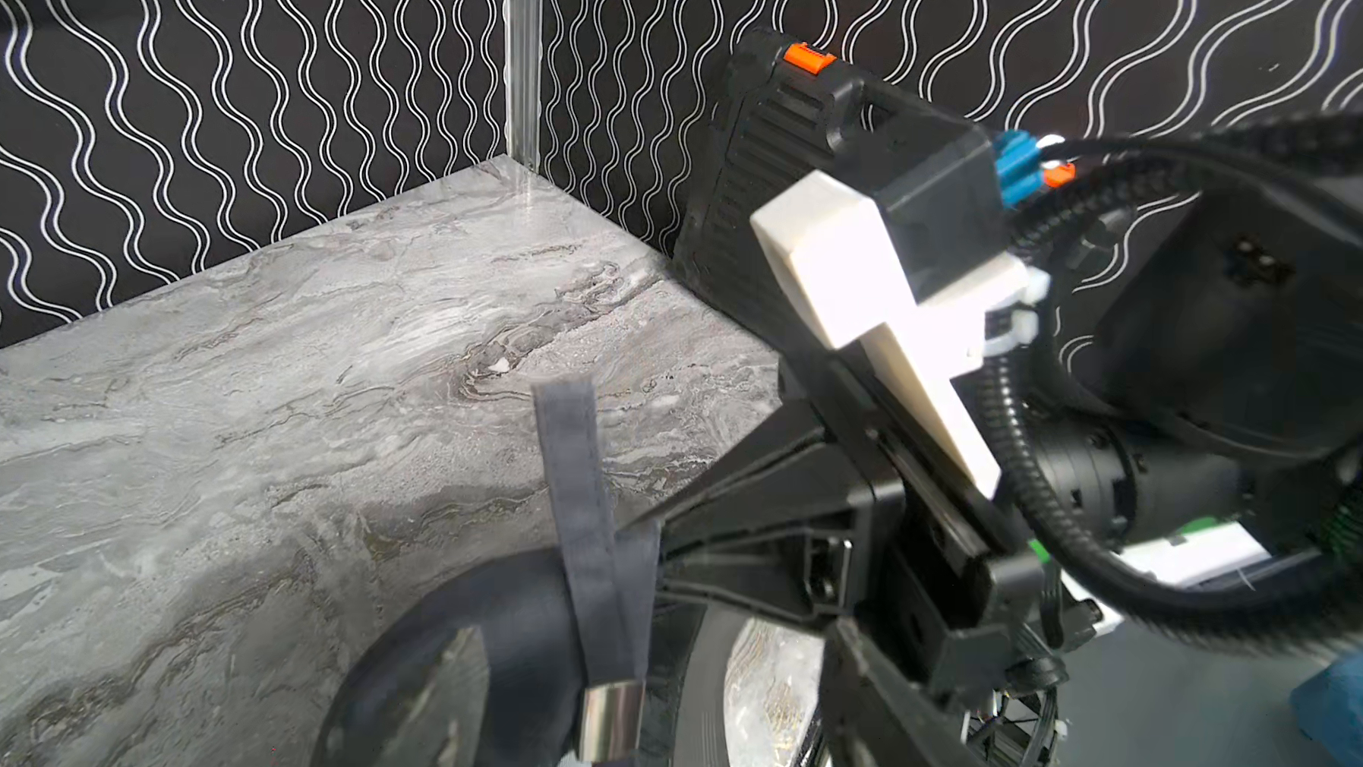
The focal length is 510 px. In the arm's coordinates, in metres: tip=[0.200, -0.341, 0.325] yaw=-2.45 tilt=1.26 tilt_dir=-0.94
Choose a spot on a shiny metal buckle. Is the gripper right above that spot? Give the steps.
Shiny metal buckle: at (610, 725)
Going straight down, the gripper lands at: (603, 741)
Offset right in the image ≈ 0.002 m
Offset up in the image ≈ 0.004 m
Image right, in the arm's axes = (cos(yaw), sin(yaw)) = (cos(-2.45), sin(-2.45)) = (-0.770, -0.638)
Image up, in the arm's axes = (-sin(yaw), cos(yaw)) = (0.638, -0.770)
Move = offset right * image right + offset up * image up = 0.002 * (-0.770, -0.638) + 0.004 * (0.638, -0.770) = (0.001, -0.004) m
Goal = tip + move = (0.200, -0.341) + (0.001, -0.004) = (0.201, -0.345) m
Distance to move = sqrt(0.001^2 + (-0.004)^2) = 0.004 m
Lined up (within 0.02 m)? 0.004 < 0.02, so yes
